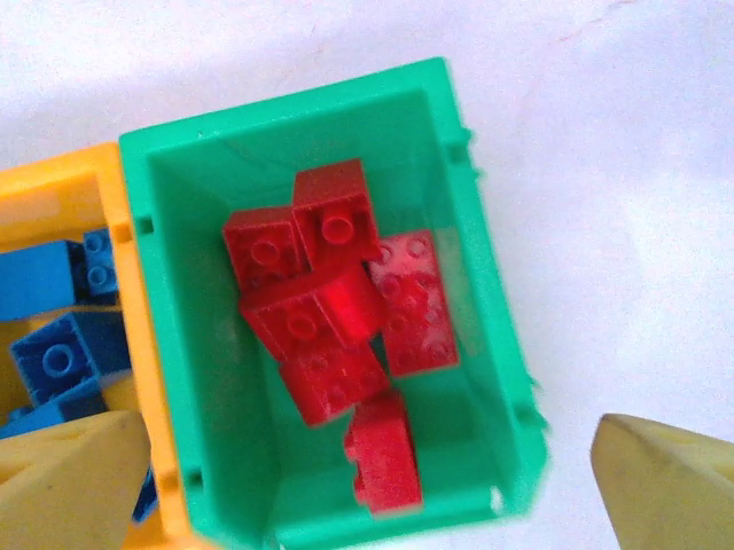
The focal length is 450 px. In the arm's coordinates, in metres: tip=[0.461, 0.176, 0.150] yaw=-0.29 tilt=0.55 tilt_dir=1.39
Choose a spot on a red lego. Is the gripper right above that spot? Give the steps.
Red lego: at (379, 441)
Spot straight below the gripper: (385, 368)
Offset right in the image ~ 0.000 m
Offset up in the image ~ -0.020 m
Image right, in the arm's axes = (cos(yaw), sin(yaw)) = (cos(-0.29), sin(-0.29)) = (0.958, -0.286)
Image up, in the arm's axes = (-sin(yaw), cos(yaw)) = (0.286, 0.958)
Move = offset right * image right + offset up * image up = 0.000 * (0.958, -0.286) + (-0.020) * (0.286, 0.958) = (-0.006, -0.019) m
Target = tip + move = (0.461, 0.176) + (-0.006, -0.019) = (0.455, 0.157) m
Length of the move = sqrt((-0.006)**2 + (-0.019)**2) = 0.01992 m
Lined up (within 0.02 m)? 0.01992 < 0.02, so yes
